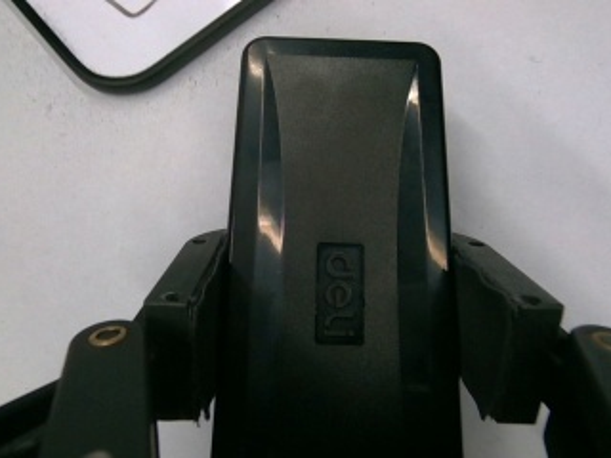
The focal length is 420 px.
Distance of point (562, 41) relative to point (79, 189)?
Options: 15.8 centimeters | 25.3 centimeters
15.8 centimeters
Estimate the distance between the camera and point (249, 413).
Options: 4.7 centimeters | 7.3 centimeters
7.3 centimeters
Work out how far point (123, 237) is from the camera's viewpoint.
Options: 7.1 centimeters | 11.8 centimeters | 4.3 centimeters | 2.6 centimeters
11.8 centimeters
For this image, determine the depth of point (325, 306).
Options: 13.3 centimeters | 7.6 centimeters
7.6 centimeters
